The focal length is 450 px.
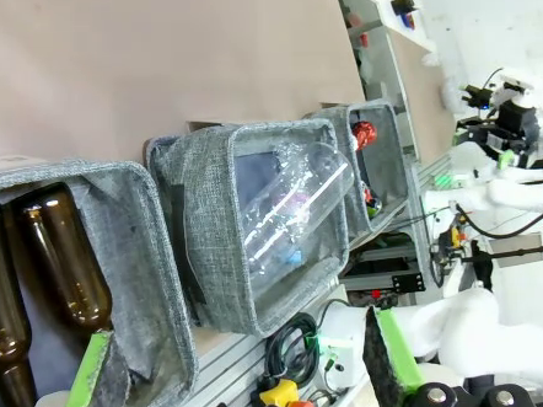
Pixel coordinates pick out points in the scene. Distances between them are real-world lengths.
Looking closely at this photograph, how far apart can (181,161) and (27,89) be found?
0.553 feet

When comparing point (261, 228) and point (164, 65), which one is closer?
point (164, 65)

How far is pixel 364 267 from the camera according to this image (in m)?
2.438

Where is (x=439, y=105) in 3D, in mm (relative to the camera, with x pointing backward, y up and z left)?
(-2349, 549, -946)

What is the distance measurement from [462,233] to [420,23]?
3.920 ft

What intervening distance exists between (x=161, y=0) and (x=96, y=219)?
0.306 meters

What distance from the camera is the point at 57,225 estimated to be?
11.91 inches

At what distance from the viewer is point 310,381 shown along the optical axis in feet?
2.918

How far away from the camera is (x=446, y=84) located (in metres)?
2.630

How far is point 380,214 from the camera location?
2.877 ft

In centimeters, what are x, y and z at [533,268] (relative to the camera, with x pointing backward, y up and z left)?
(-306.5, -48.9, -206.9)

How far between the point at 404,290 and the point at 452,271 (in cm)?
27.1

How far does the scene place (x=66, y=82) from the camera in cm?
39.7

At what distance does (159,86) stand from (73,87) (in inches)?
4.77

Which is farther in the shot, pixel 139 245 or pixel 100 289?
pixel 139 245

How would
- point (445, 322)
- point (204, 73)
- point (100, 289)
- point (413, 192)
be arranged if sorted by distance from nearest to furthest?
1. point (100, 289)
2. point (204, 73)
3. point (445, 322)
4. point (413, 192)

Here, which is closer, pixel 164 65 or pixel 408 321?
pixel 164 65

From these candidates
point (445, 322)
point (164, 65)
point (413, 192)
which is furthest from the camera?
point (413, 192)

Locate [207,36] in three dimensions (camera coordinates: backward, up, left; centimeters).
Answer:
(-59.1, 23.5, 8.7)

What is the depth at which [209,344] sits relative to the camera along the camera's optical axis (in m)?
0.515

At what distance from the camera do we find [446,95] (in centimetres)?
257.2

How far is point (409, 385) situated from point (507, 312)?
12.356ft

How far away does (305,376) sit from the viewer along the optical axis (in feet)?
2.907
